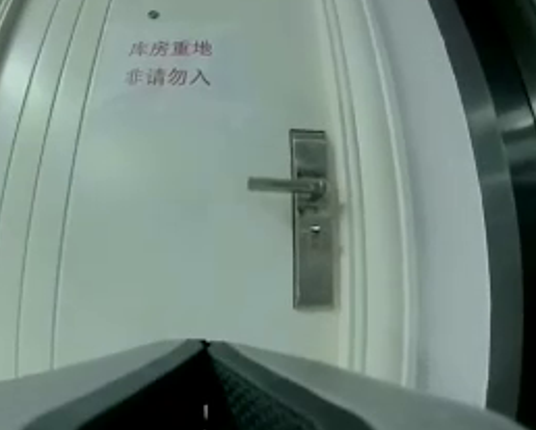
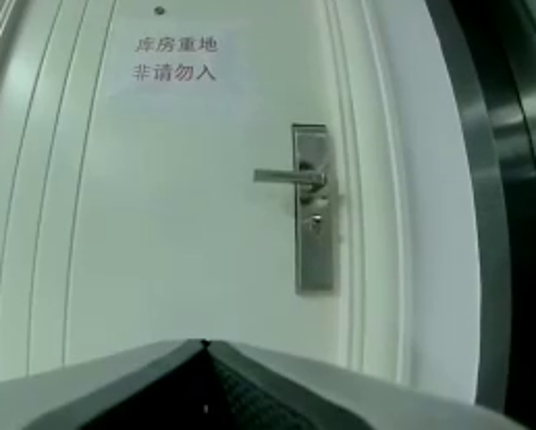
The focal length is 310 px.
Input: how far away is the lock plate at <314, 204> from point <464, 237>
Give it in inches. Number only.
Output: 12.8
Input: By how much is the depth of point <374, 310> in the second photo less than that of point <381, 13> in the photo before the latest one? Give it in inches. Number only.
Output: 3.7
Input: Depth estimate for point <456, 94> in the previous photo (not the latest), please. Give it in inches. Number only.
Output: 25.3
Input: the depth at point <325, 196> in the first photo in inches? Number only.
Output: 22.7
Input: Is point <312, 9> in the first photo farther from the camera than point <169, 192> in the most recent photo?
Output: Yes.
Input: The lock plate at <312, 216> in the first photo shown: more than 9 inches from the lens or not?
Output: Yes.
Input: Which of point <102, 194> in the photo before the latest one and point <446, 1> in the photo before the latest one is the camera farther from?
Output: point <446, 1> in the photo before the latest one
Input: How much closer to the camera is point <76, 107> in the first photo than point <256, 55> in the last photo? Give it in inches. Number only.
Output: 3.6
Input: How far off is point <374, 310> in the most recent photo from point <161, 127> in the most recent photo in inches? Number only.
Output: 21.1
